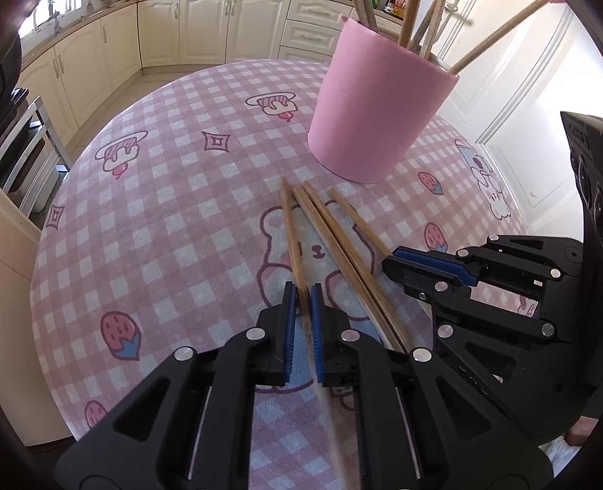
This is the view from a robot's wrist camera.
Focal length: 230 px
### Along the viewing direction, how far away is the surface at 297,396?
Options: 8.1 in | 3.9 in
3.9 in

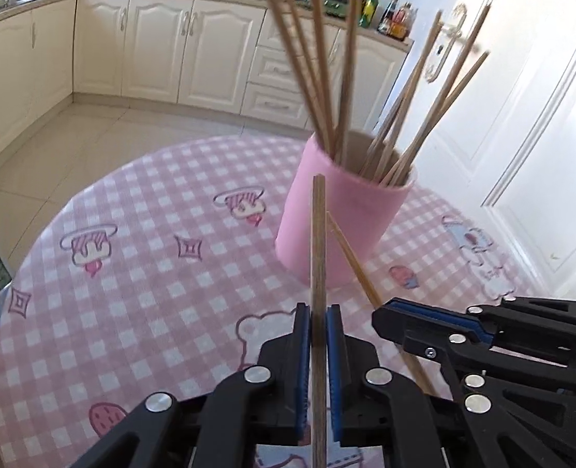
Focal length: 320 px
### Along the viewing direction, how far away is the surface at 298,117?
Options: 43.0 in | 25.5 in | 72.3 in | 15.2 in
72.3 in

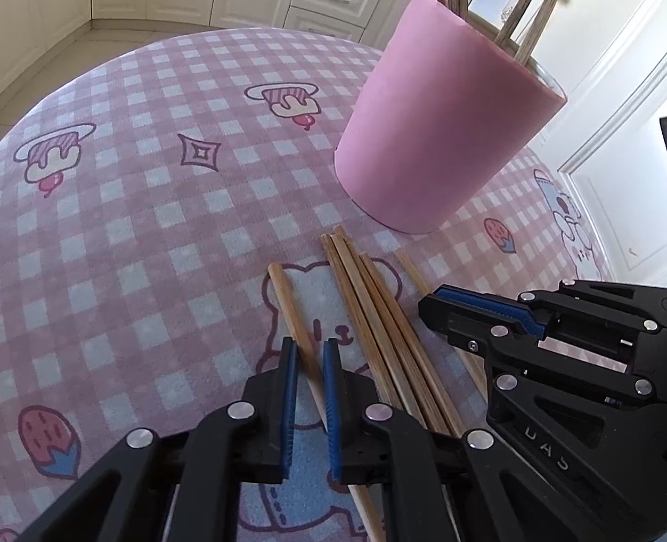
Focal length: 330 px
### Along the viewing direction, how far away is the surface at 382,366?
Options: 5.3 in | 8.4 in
5.3 in

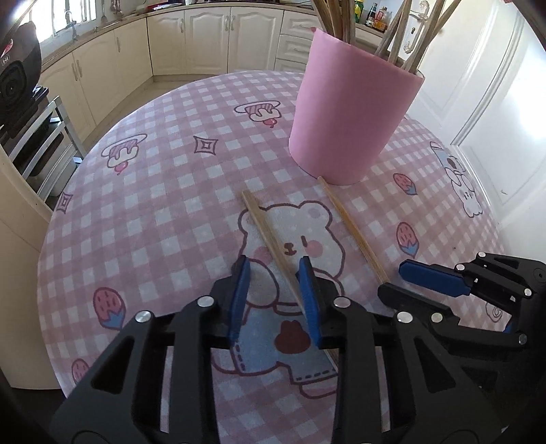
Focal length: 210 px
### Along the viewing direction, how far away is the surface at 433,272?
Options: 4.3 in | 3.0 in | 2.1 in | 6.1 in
4.3 in

